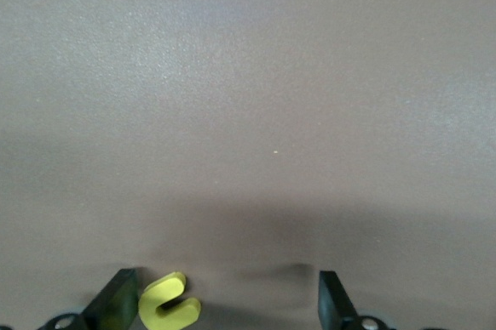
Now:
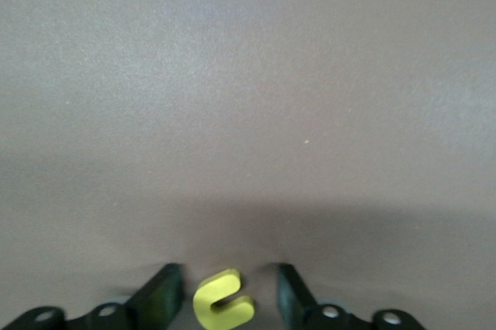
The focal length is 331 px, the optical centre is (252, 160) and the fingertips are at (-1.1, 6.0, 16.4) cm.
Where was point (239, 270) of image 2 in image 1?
[185, 273]
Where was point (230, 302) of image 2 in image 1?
[177, 304]
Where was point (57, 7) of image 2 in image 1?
[31, 3]
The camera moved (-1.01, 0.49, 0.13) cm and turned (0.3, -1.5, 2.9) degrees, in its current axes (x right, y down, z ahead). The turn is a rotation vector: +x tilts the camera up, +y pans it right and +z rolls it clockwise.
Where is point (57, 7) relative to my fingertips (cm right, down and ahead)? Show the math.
Same point in image 1: (31, 3)
Lens distortion: small
Without the rotation = (31, 3) rotated by (-0.3, 1.5, -2.9) degrees = (36, 19)
Shift in x = 36 - 57 = -21 px
Pixels from centre = 36 - 252 = -216 px
Depth = (focal length * move right - pixels from centre * move ahead) / shift = (331 * (-1.01) - (-216) * 0.13) / (-21) = (-334.31 - (-28.08)) / (-21) = -306.23 / (-21) = 14.6 cm
Right of the camera ≈ -8.7 cm
Down from the camera ≈ -6.9 cm
From the fingertips = (right, down, depth) - fingertips = (-8.7, -6.9, 14.6) - (-1.1, 6.0, 16.4) = (-7.6, -12.9, -1.8) cm
Would closing now pinch that exact spot? no
